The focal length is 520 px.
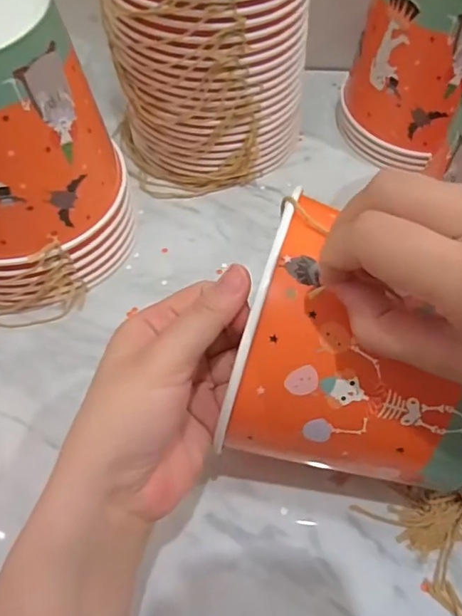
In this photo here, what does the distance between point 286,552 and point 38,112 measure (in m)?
0.307

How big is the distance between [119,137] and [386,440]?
40.8cm

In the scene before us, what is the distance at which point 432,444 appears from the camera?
25.1 cm

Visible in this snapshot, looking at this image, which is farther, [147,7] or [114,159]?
[114,159]

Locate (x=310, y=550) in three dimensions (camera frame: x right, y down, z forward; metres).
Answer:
(0.050, 0.153, 0.318)

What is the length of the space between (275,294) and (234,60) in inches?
9.31

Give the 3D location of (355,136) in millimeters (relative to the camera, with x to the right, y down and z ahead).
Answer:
(124, -168, 510)

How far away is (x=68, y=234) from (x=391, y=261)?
27.4 cm

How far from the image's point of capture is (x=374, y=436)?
9.96 inches

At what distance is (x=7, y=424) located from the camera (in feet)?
1.237

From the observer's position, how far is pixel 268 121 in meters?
0.459

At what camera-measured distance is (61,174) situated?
361mm

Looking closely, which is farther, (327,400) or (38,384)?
(38,384)

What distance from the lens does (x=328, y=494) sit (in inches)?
13.21

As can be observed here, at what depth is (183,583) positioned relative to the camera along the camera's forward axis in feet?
1.027

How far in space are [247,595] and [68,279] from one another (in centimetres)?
25.7

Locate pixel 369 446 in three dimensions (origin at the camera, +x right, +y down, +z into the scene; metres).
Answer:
(0.071, 0.071, 0.258)

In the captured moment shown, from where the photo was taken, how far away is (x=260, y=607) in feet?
0.999

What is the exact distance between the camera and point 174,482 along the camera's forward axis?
0.813 feet

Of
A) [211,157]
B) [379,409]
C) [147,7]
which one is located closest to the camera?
[379,409]

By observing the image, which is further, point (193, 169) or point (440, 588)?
point (193, 169)

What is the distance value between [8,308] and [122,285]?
0.087 m

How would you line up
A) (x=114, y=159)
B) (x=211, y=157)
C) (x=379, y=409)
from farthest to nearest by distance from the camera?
(x=211, y=157) → (x=114, y=159) → (x=379, y=409)
